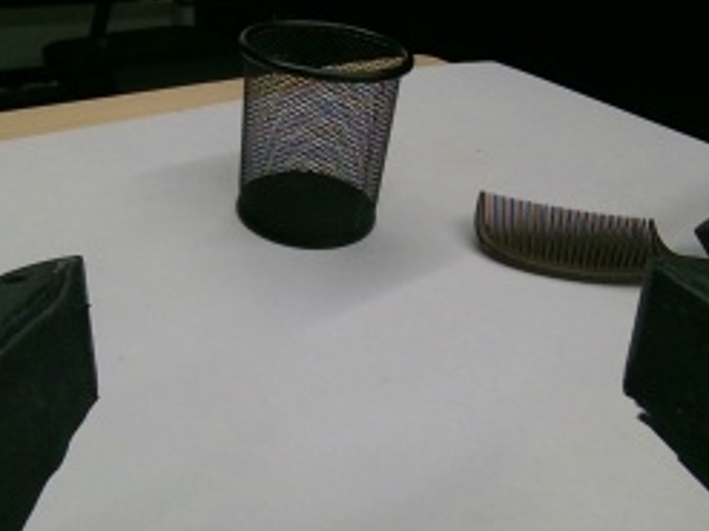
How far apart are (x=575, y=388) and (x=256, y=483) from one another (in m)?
0.151

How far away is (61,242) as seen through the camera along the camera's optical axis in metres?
0.316

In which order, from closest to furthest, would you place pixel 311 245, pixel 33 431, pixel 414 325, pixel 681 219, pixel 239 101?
pixel 33 431, pixel 414 325, pixel 311 245, pixel 681 219, pixel 239 101

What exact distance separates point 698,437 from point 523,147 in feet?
1.484

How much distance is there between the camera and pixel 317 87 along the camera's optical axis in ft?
0.958

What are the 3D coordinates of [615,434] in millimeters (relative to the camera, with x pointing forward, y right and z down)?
(263, 109, 71)

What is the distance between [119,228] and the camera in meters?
0.335

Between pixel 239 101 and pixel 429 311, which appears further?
pixel 239 101

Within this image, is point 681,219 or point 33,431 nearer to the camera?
point 33,431

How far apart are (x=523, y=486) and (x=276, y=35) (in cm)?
25.7

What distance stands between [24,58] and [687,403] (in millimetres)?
1782

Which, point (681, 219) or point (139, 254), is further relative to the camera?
point (681, 219)

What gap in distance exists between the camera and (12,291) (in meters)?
0.083

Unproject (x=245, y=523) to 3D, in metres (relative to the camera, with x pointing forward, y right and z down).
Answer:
(0.202, -0.036, 0.086)

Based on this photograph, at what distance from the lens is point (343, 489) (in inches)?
8.64

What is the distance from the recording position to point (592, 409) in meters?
0.274

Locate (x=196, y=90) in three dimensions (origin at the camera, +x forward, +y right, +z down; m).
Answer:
(0.576, -0.147, -0.162)

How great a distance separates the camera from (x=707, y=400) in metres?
0.084

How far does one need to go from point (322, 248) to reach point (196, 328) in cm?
9.5

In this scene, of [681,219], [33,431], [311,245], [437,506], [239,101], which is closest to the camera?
[33,431]

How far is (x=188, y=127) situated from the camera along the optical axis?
1.503 feet

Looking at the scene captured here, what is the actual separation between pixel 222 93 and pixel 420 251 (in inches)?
12.08

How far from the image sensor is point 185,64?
121.0 cm
